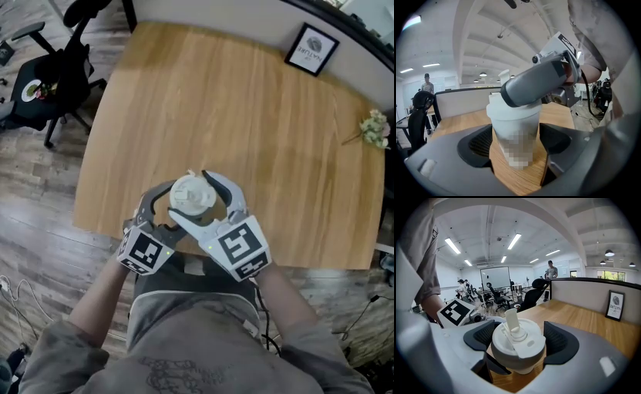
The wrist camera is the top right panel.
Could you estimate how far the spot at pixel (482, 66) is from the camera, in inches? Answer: approximately 189.7 in
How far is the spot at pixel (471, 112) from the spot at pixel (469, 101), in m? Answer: approximately 0.119 m
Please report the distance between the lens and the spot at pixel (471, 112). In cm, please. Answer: approximately 52.4 cm
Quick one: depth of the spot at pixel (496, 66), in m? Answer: approximately 5.395 m
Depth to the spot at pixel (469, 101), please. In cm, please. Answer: approximately 52.4 cm
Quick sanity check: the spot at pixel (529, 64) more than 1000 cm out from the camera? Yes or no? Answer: no
